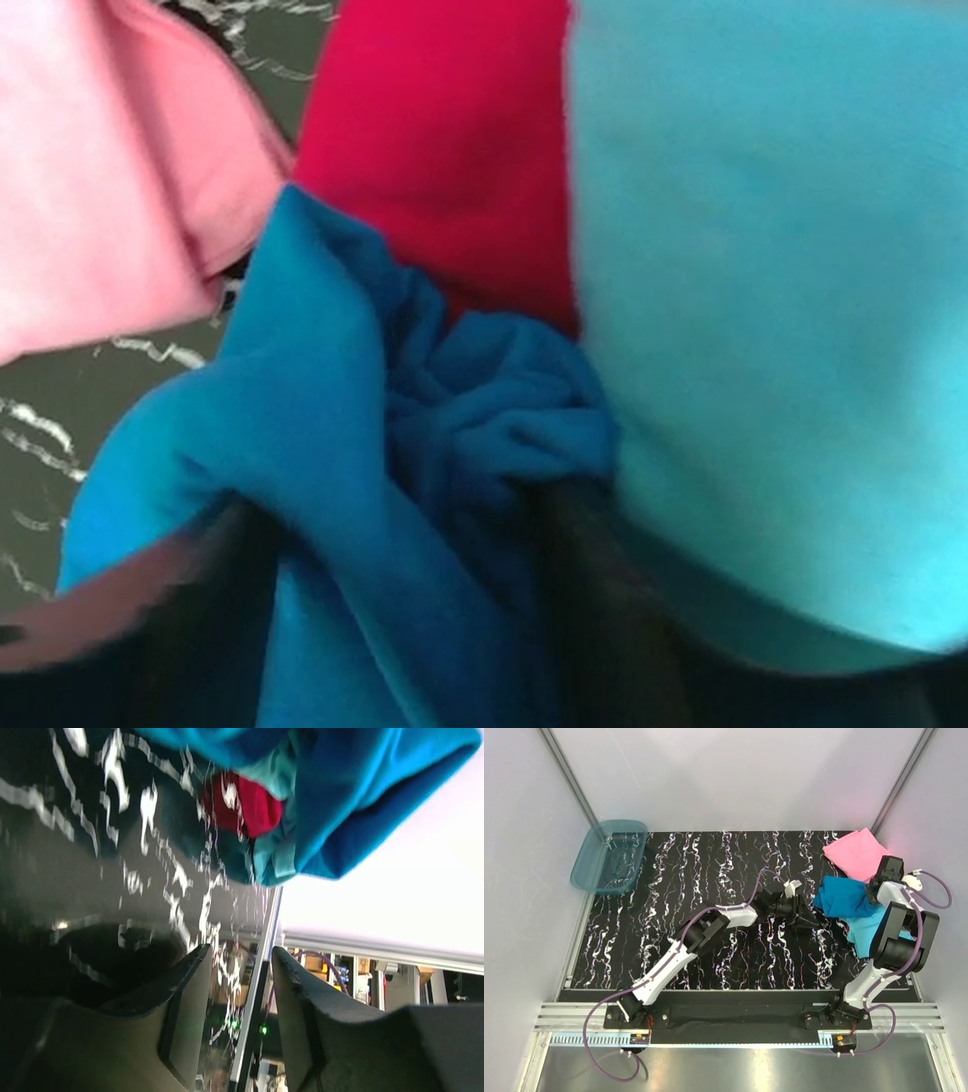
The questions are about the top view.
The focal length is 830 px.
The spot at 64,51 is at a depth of 190 millimeters.
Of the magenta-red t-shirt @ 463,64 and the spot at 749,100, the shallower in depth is the spot at 749,100.
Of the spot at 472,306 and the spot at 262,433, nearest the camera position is the spot at 262,433.
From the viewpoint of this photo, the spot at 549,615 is 130 millimeters away.
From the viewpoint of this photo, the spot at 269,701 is 122 millimeters away.
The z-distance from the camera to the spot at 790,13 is 115 millimeters.
